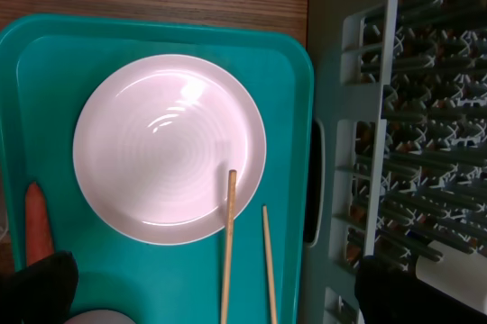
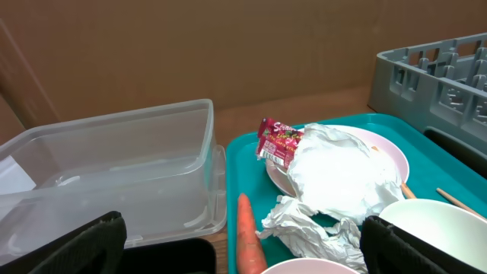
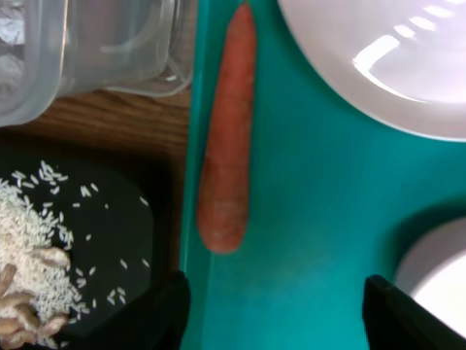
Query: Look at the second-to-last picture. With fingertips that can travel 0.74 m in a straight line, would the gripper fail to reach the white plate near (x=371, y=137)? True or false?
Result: false
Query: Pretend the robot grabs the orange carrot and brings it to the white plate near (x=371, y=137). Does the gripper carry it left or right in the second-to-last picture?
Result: right
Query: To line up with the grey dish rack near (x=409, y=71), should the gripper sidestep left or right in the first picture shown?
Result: right
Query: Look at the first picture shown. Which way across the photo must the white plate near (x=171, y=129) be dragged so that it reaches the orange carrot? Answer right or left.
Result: left
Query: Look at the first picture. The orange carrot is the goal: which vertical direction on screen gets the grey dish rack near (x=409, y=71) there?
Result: down
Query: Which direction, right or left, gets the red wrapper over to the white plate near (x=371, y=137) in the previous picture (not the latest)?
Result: right
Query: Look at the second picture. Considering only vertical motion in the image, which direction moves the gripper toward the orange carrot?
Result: down
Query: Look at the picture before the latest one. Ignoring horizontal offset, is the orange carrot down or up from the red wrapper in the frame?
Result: down
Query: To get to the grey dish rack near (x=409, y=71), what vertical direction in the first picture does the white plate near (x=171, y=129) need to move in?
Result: up
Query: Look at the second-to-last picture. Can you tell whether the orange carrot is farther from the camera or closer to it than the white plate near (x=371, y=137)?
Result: closer
